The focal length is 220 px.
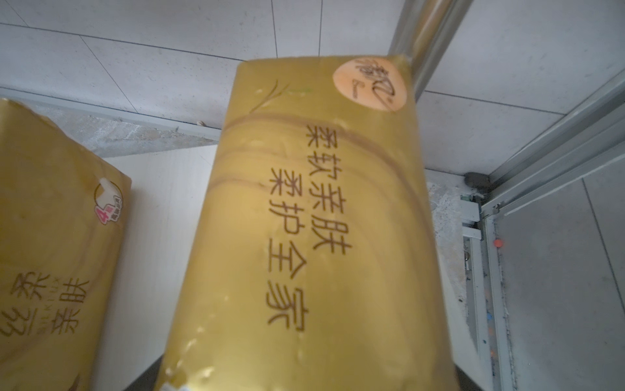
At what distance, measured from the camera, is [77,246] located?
10.9 cm

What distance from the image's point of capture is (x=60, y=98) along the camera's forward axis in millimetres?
313

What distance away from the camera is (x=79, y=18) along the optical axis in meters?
0.212

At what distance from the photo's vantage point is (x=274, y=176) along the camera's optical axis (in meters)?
0.064

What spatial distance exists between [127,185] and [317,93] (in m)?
0.142

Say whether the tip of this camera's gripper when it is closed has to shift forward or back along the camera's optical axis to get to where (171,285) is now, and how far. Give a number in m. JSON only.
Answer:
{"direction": "forward", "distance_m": 0.038}

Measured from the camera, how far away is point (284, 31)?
0.593ft

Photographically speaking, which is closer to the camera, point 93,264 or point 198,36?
point 93,264

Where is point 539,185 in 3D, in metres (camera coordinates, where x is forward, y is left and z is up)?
(0.199, -0.215, 0.017)

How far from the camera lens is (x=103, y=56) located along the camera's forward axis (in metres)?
0.244

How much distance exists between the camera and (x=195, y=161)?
6.65 inches

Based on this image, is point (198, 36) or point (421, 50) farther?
point (198, 36)

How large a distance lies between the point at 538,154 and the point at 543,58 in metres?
0.081

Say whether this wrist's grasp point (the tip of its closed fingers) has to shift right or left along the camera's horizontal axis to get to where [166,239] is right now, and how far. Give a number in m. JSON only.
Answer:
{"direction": "left", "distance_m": 0.091}

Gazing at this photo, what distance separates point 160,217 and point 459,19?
0.193 metres

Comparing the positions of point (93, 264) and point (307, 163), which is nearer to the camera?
point (307, 163)

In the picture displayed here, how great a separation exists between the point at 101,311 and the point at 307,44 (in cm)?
22.4

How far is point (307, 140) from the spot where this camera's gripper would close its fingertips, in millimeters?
74

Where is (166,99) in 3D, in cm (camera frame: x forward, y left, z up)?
(27.8, 17.5, 12.6)

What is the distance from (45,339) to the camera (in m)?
0.092

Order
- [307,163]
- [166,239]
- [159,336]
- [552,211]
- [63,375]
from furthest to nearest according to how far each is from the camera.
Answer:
1. [552,211]
2. [166,239]
3. [159,336]
4. [63,375]
5. [307,163]

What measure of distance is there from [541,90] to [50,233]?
1.031 ft

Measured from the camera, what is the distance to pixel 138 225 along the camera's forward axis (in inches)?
5.85

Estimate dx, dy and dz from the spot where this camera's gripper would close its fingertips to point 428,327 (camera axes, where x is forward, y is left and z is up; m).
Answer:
(-0.041, -0.030, 0.023)

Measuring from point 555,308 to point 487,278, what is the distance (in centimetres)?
5.3

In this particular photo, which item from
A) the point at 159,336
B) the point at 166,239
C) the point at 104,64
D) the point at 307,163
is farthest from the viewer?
the point at 104,64

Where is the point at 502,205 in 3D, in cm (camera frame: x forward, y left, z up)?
(23.2, -21.2, 0.1)
